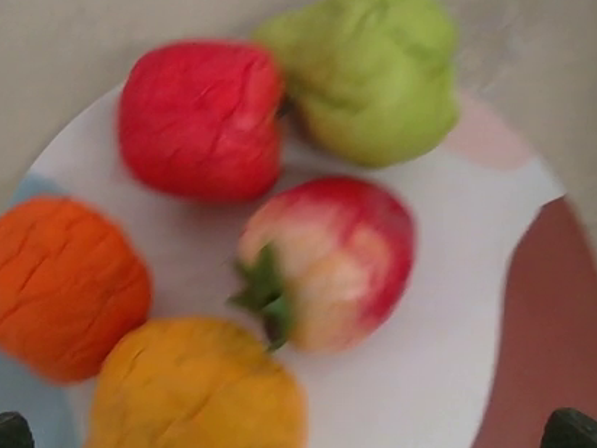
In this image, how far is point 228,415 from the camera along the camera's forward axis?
0.154 metres

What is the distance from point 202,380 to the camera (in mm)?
158

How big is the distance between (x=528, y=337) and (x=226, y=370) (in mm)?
132

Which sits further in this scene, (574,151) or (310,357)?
(574,151)

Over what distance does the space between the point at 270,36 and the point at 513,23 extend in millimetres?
130

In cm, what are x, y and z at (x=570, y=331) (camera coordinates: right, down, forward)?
(11.1, 4.4, 23.2)

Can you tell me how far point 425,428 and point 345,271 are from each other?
0.080 metres

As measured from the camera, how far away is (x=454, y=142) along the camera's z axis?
254 mm

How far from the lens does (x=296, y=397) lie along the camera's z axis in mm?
174

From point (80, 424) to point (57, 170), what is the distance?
0.335 ft

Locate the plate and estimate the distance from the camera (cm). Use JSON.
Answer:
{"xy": [547, 335], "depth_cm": 23.1}

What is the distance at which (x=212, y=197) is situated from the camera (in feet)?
0.663

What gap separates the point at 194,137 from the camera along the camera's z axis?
0.611ft

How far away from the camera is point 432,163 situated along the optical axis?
25.0 centimetres

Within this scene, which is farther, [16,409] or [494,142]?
[494,142]

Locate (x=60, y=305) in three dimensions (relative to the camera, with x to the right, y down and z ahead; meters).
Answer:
(-0.072, 0.024, 0.166)

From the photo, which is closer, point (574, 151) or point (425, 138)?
point (425, 138)

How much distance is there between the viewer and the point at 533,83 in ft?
0.888
